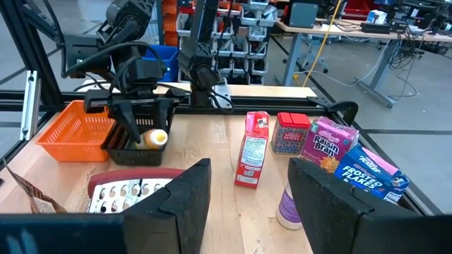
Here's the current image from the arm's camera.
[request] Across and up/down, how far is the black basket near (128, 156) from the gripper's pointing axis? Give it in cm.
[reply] 19.6 cm left, then 14.3 cm down
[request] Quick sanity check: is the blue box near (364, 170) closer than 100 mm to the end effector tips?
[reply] no
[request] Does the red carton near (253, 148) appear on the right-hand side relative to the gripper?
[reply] yes
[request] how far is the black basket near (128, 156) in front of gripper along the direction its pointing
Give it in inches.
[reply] 11.1 in
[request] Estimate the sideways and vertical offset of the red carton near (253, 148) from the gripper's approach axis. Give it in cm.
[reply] 3.1 cm right, then 10.7 cm down
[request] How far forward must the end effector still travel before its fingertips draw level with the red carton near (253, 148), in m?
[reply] 0.241 m
